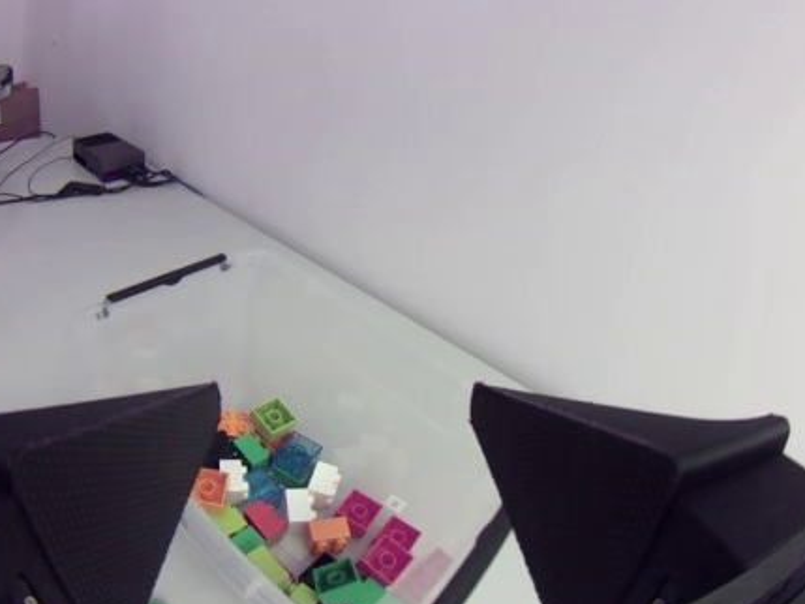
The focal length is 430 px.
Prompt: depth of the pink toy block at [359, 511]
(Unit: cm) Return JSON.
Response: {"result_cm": 33.3}

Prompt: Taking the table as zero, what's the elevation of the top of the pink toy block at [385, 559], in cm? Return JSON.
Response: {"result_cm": 4.9}

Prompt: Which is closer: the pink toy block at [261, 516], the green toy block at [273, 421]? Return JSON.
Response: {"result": "pink toy block"}

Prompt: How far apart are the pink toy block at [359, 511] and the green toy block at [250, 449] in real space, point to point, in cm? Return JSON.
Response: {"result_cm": 11.0}

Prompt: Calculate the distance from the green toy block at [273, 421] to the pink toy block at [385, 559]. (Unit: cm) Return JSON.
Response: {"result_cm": 16.0}

